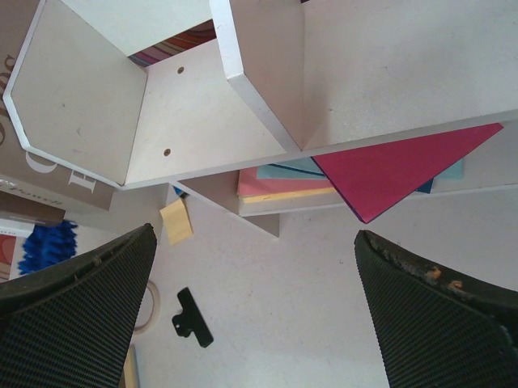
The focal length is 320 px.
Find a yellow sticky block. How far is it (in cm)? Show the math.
Location: (175, 216)
Edges: (171, 203), (181, 240)
Span in the image = sqrt((181 - 171)**2 + (240 - 203)**2) = 38 px
Real span ~ 7.5 cm
Distance from the camera = focal length * real span / span in the image = 320 * 7.5 / 38 = 63.2 cm
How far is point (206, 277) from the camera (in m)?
0.532
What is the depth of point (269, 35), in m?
0.193
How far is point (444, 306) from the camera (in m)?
0.080
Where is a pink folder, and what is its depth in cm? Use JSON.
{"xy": [373, 177], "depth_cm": 31.9}
